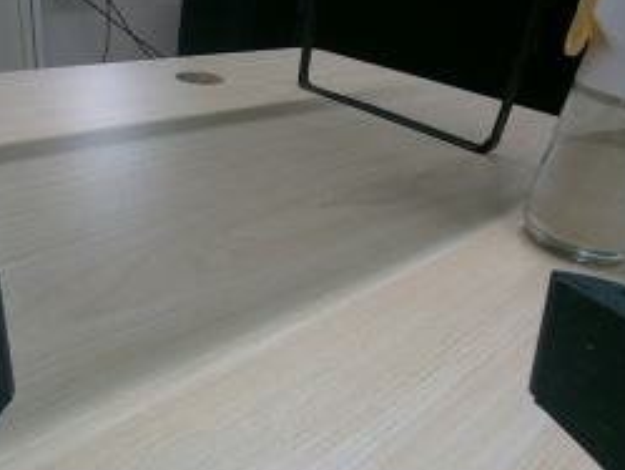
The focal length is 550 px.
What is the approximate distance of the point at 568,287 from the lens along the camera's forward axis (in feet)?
0.298

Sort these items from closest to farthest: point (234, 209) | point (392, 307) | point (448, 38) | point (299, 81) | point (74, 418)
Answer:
point (74, 418), point (392, 307), point (234, 209), point (299, 81), point (448, 38)

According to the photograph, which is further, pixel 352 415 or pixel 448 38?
pixel 448 38

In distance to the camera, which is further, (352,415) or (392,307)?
(392,307)

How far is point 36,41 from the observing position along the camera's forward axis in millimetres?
1461

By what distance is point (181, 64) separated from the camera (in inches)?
21.08

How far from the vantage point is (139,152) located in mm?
315

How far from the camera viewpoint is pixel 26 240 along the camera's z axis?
21.5 centimetres

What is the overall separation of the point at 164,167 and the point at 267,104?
6.38 inches

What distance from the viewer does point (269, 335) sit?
0.190 meters

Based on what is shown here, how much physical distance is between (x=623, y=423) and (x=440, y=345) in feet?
0.399

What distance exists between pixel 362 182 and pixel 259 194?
0.226 ft

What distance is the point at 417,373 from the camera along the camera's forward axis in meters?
0.187

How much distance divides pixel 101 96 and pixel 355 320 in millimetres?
296

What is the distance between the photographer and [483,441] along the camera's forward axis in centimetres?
16.6

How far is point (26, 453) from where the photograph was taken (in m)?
0.129

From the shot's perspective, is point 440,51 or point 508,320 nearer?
point 508,320

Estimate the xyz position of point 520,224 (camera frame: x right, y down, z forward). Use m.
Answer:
(0.107, -0.005, 0.307)

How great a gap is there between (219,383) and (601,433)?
108mm

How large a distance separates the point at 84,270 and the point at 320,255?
10.1 cm

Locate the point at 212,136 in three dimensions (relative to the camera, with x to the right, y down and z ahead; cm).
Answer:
(-6.7, -6.5, 35.6)

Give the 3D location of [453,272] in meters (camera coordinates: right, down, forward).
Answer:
(0.060, 0.017, 0.250)

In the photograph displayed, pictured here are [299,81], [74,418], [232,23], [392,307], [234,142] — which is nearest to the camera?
[74,418]
